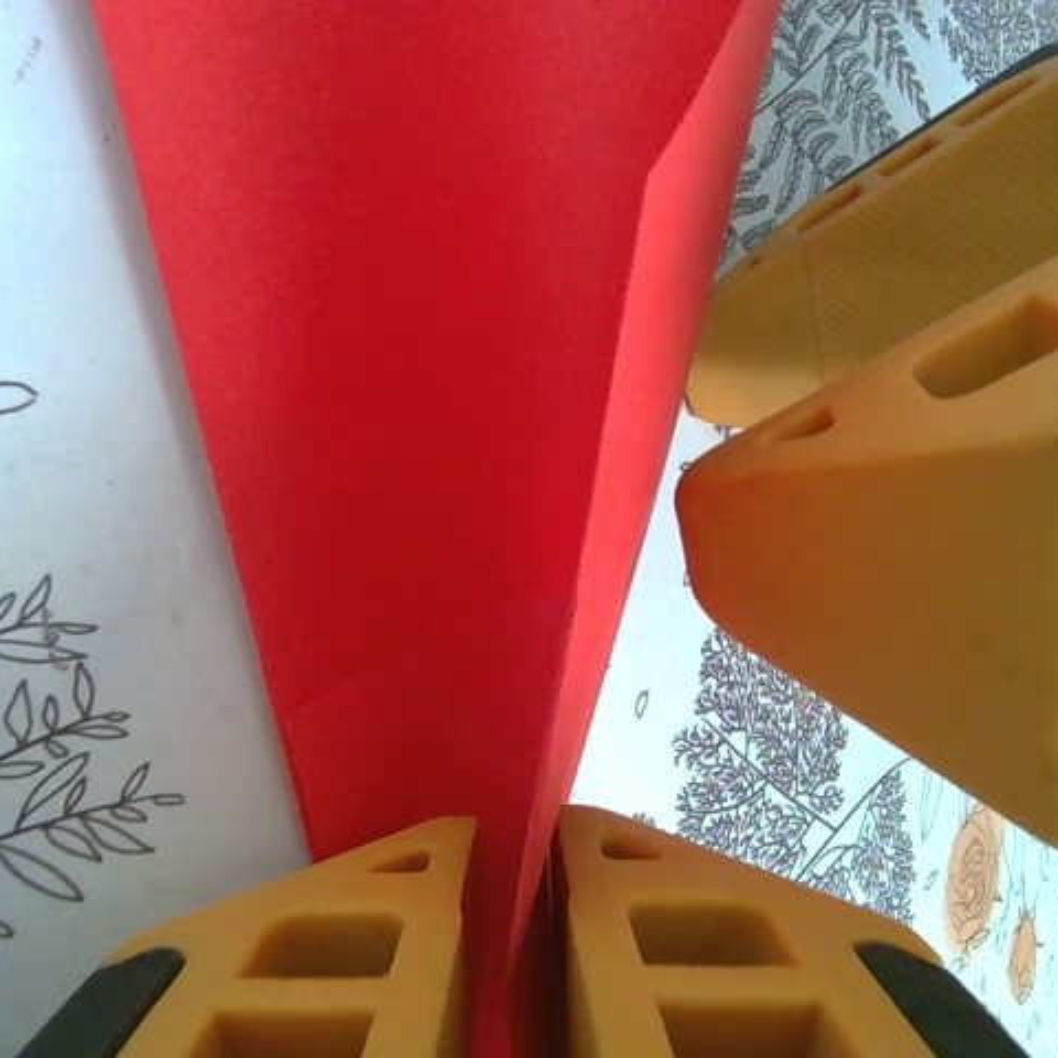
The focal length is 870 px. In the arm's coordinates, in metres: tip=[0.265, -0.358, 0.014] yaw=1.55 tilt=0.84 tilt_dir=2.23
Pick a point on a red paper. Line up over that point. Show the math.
Red paper: at (441, 214)
Where the gripper would land: (469, 836)
Offset right in the picture ~ -0.017 m
Offset up in the picture ~ 0.062 m
Picture right, in the arm's axes = (cos(yaw), sin(yaw)) = (cos(1.55), sin(1.55)) = (0.021, 1.000)
Picture up, in the arm's axes = (-sin(yaw), cos(yaw)) = (-1.000, 0.021)
Move = offset right * picture right + offset up * picture up = -0.017 * (0.021, 1.000) + 0.062 * (-1.000, 0.021) = (-0.062, -0.016) m
New position = tip + move = (0.265, -0.358) + (-0.062, -0.016) = (0.203, -0.374) m
Length of the move = sqrt((-0.062)**2 + (-0.016)**2) = 0.064 m
Lined up already (within 0.02 m)? 0.064 >= 0.02, so no
